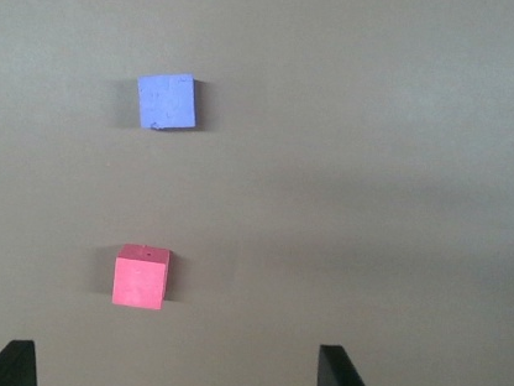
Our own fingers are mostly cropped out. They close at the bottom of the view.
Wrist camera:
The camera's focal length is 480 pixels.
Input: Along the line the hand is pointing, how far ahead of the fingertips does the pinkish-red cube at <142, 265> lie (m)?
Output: Approx. 0.405 meters
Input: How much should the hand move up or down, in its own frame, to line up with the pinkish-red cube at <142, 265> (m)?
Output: 0.062 meters down
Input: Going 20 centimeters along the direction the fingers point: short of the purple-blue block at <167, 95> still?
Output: Yes
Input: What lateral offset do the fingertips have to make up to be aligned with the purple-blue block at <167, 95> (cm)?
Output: 3.6 centimeters left
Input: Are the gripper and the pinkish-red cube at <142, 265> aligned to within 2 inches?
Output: No
